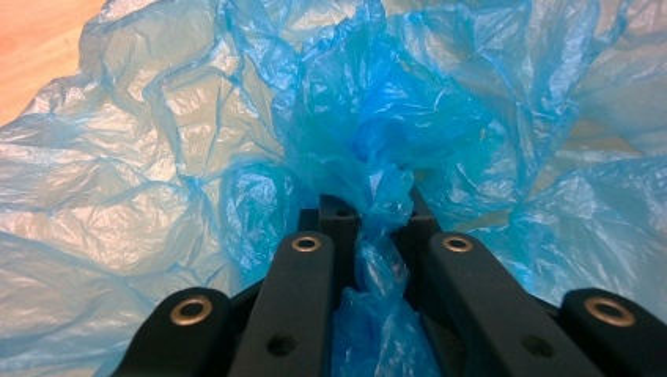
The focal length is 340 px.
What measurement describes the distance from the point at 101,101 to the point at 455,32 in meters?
0.161

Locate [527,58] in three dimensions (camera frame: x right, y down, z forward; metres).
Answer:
(0.085, -0.057, 0.148)

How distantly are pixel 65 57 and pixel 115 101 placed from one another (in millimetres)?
42

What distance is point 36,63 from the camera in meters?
0.157

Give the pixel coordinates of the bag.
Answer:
(370,195)

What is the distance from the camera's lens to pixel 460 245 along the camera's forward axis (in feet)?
0.258

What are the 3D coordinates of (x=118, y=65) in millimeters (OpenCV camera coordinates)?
(-100, -58, 157)

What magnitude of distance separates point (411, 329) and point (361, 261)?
20 millimetres

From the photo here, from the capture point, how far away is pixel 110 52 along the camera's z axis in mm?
159

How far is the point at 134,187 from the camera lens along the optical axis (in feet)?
0.404

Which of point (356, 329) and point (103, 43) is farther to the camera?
point (103, 43)

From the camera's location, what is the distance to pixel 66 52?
162 millimetres

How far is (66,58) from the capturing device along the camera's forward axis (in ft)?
0.523

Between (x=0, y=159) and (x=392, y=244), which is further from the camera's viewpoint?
(x=0, y=159)

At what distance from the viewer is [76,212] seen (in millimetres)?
115

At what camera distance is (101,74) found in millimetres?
154

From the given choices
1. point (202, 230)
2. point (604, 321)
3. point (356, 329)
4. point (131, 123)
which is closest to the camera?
point (604, 321)

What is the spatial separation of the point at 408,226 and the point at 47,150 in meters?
0.137
